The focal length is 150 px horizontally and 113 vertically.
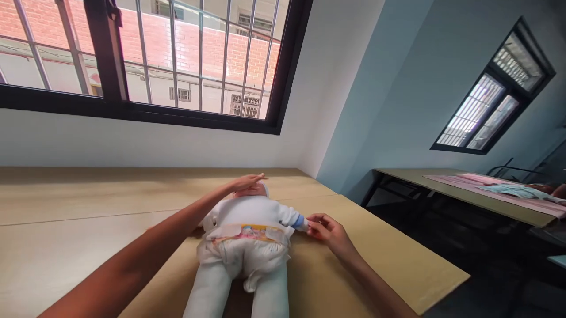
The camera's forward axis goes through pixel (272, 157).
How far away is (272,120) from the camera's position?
0.819 metres

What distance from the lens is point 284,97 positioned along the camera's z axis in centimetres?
78.8

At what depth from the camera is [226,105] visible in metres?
5.284

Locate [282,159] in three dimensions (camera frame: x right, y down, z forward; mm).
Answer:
(63, 16, 924)

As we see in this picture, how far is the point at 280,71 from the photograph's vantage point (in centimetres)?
72.5

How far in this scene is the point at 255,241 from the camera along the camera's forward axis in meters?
0.253

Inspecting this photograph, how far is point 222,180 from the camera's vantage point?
2.367 ft

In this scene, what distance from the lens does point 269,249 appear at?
24.9 centimetres

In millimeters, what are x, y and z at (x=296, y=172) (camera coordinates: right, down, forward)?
(152, 125, 919)

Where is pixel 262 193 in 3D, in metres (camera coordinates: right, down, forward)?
(-0.032, 0.149, 0.455)

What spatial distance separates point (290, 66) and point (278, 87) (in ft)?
0.440

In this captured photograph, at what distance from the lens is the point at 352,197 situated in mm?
1329

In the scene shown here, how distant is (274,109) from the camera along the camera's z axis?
2.639 ft
